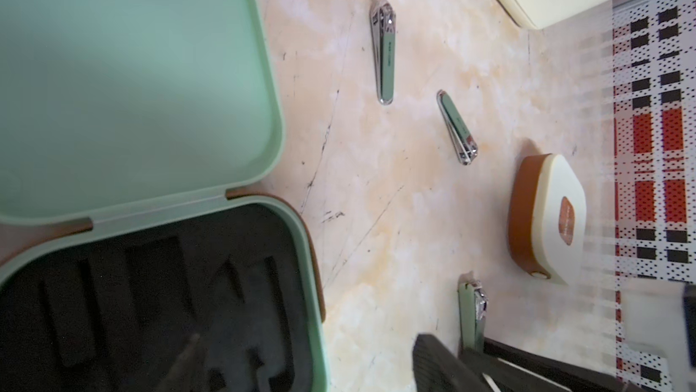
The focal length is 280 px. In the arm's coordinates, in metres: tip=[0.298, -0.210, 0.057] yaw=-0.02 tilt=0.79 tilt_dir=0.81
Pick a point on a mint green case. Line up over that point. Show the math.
Mint green case: pixel (87, 69)
Going straight down, the gripper lands at: (262, 319)
Offset right in the image: about -0.066 m
Offset up in the image: about 0.090 m
Image right, in the arm's axes = (cos(yaw), sin(yaw)) = (cos(-0.02), sin(-0.02)) = (1.000, -0.020)
Image up, in the arm's axes = (-sin(yaw), cos(yaw)) = (0.020, 1.000)
Move = offset right * image right + offset up * image up = -0.066 * (1.000, -0.020) + 0.090 * (0.020, 1.000) = (-0.064, 0.091) m
Goal = tip + move = (0.298, -0.210) + (-0.064, 0.091) = (0.234, -0.119) m
Distance to move = sqrt((-0.064)^2 + 0.091^2) = 0.111 m
Lined up before the move (within 0.02 m)? 0.111 >= 0.02, so no
